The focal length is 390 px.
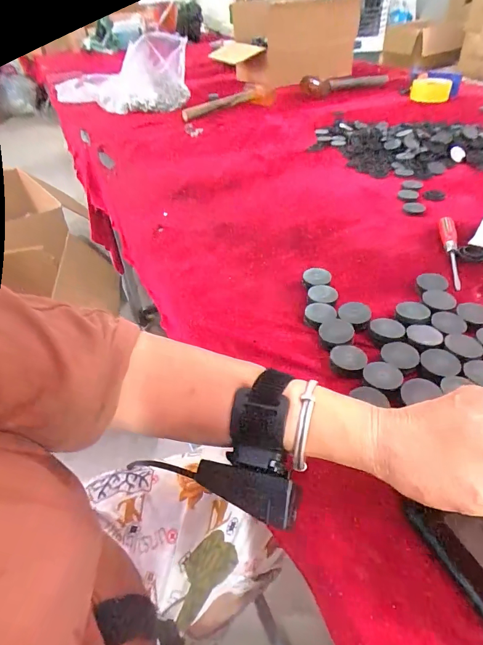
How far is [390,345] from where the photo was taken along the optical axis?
36.7 cm

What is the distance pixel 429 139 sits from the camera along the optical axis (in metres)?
0.786

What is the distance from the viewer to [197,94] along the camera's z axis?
1.835 metres

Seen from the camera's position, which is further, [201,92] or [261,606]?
[201,92]

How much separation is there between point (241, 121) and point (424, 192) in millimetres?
662

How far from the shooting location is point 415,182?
696 millimetres

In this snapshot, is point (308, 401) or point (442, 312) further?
point (442, 312)

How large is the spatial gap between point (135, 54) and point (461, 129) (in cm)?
94.4

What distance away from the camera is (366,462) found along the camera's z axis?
0.765 ft

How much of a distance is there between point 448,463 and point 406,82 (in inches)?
62.97

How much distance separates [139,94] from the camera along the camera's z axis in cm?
122.9

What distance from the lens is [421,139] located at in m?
0.795

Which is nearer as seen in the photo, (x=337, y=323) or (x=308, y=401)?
(x=308, y=401)

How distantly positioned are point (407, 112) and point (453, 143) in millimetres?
455

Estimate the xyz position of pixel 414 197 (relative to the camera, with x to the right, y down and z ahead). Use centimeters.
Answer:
(28.9, -21.0, 64.6)

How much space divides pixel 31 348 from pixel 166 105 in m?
1.181

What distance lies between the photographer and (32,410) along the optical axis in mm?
228

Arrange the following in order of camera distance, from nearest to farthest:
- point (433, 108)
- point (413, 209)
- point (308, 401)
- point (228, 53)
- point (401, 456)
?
1. point (401, 456)
2. point (308, 401)
3. point (413, 209)
4. point (433, 108)
5. point (228, 53)

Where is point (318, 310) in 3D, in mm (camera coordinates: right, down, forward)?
(82, -13, 410)

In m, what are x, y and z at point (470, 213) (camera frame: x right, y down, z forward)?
(0.386, -0.184, 0.649)

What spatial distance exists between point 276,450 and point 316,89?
4.017 feet

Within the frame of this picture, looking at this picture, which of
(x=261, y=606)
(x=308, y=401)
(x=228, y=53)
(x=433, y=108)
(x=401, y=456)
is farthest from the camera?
(x=228, y=53)

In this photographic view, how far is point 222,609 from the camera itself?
604mm
